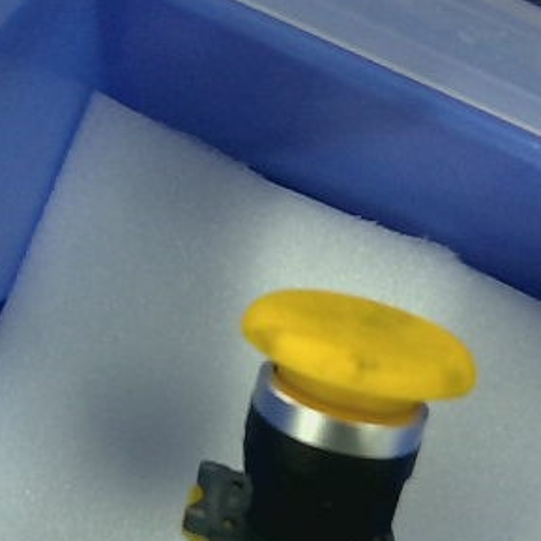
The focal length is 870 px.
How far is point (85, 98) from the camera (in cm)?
19.6
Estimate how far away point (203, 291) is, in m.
0.207
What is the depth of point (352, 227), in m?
0.204
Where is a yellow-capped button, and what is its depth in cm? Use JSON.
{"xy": [354, 358], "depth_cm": 14.3}
